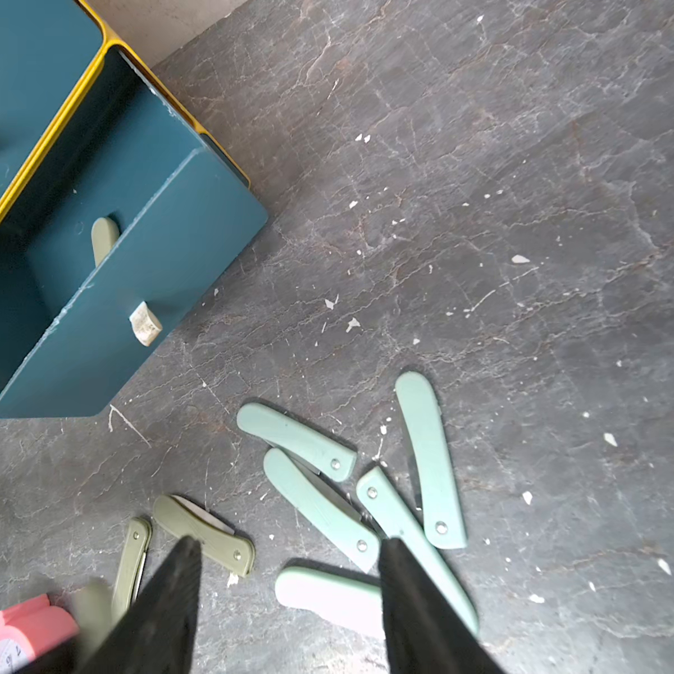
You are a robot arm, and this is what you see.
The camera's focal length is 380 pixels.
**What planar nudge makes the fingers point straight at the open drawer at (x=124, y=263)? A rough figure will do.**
Left: 9 cm, up: 3 cm.

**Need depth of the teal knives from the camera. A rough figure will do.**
26 cm.

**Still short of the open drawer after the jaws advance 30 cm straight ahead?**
No.

